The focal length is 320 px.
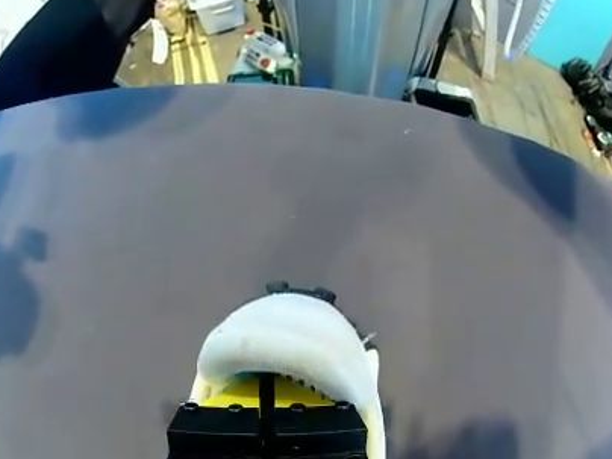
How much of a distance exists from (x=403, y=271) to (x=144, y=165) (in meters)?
0.217

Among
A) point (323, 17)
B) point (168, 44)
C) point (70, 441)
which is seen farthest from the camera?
point (168, 44)

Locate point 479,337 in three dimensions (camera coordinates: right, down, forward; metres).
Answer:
(0.118, 0.069, 0.183)

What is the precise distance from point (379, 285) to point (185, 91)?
0.806 ft

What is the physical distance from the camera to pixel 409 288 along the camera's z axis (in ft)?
0.647

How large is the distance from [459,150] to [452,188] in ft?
0.137

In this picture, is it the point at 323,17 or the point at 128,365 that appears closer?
the point at 128,365

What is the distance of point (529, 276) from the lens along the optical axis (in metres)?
0.199

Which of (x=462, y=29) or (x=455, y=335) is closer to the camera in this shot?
(x=455, y=335)

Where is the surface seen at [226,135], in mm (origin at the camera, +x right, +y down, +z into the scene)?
(-63, -78, 249)

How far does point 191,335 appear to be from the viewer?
0.185m

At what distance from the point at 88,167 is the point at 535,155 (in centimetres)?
42.1

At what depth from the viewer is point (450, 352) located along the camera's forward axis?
0.180 meters

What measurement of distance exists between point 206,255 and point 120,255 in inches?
2.74

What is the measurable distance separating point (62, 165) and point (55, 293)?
0.133 meters

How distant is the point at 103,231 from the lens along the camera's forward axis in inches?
8.47

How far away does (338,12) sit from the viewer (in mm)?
431

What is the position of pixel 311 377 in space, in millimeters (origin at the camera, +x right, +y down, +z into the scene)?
(2, 45, 89)

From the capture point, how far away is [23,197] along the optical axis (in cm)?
23.3

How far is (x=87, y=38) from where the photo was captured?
519 mm

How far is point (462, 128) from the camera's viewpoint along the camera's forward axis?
0.254 m

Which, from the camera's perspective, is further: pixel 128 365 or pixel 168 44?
pixel 168 44

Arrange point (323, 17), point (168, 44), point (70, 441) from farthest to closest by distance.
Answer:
point (168, 44)
point (323, 17)
point (70, 441)
